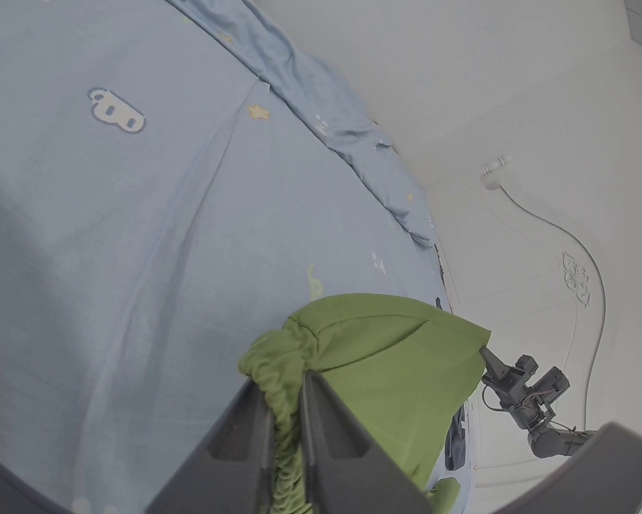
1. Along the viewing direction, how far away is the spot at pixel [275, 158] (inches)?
10.4
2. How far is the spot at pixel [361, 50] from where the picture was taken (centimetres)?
103.5
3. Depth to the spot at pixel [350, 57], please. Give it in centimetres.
106.7
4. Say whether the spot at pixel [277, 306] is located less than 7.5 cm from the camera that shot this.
no
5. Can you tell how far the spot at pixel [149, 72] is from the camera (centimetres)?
14.5
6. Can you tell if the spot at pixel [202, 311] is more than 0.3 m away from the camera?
no
